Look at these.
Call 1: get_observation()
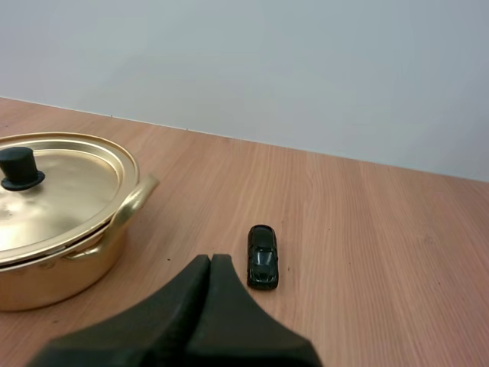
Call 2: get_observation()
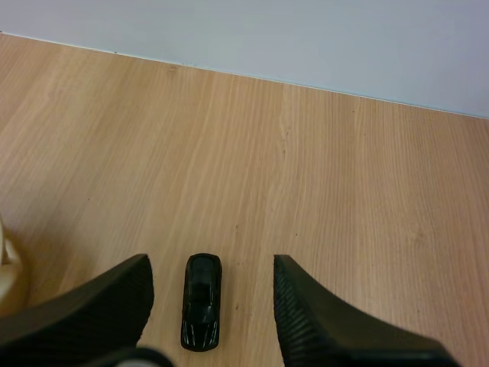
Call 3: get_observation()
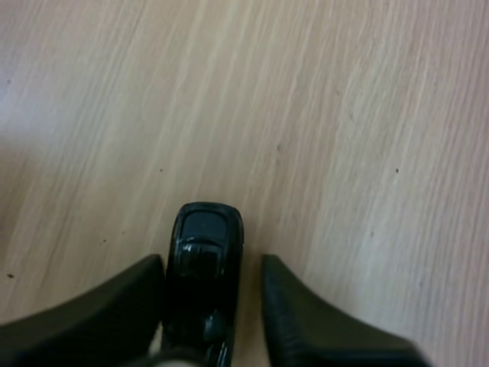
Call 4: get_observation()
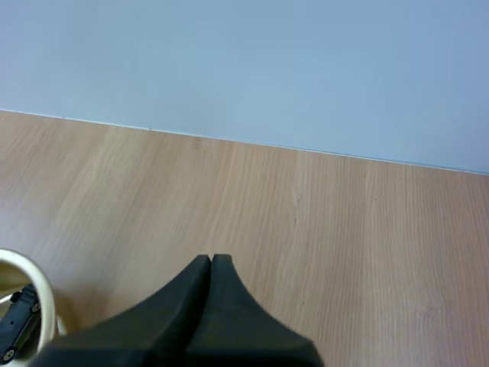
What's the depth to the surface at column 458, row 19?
20.9 cm
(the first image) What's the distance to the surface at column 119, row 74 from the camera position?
46.4 cm
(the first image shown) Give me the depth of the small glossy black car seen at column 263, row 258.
26.4 cm
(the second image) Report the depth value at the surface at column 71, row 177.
27.1 cm
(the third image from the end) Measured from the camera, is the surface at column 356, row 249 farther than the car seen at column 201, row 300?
Yes
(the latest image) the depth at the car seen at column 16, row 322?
23.8 cm
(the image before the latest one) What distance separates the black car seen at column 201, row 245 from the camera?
10.8 cm
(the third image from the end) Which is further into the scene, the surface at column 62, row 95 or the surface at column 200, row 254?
The surface at column 62, row 95
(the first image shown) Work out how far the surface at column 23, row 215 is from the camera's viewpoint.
20.3 cm
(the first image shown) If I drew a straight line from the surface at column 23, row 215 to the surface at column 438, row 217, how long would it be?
43.1 cm
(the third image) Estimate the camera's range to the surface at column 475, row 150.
13.1 cm
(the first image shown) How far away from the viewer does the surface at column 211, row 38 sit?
41.1 cm
